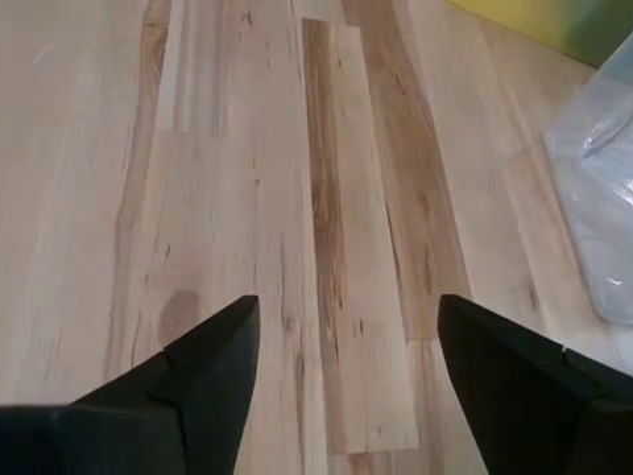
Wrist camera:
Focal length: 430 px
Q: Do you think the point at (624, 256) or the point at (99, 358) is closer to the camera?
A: the point at (99, 358)
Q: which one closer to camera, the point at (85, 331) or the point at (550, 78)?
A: the point at (85, 331)
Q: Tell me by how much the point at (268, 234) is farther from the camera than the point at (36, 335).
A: 4.6 cm
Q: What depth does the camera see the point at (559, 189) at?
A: 28.9 cm
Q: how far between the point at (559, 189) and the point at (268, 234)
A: 20.3 cm
